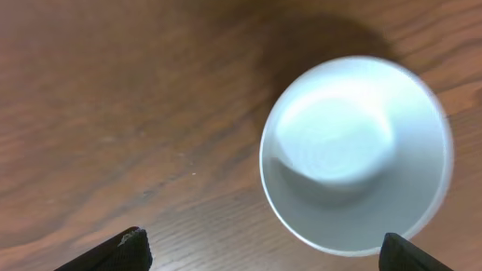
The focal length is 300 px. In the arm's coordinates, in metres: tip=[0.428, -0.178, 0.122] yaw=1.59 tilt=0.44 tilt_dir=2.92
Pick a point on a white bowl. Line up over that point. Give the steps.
White bowl: pixel (357, 154)
Where the gripper would land: (241, 192)
Error right in the picture ~ 0.089 m
Error up in the picture ~ 0.028 m
Picture right, in the arm's axes = (cos(yaw), sin(yaw)) = (cos(1.59), sin(1.59)) = (-0.019, 1.000)
Picture up, in the arm's axes = (-sin(yaw), cos(yaw)) = (-1.000, -0.019)
Move = error right * picture right + error up * picture up = 0.089 * (-0.019, 1.000) + 0.028 * (-1.000, -0.019) = (-0.030, 0.088) m
New position = tip + move = (0.428, -0.178) + (-0.030, 0.088) = (0.398, -0.090) m
Distance to move = sqrt((-0.030)**2 + 0.088**2) = 0.093 m
Lined up to begin with (within 0.02 m)? 0.093 >= 0.02, so no
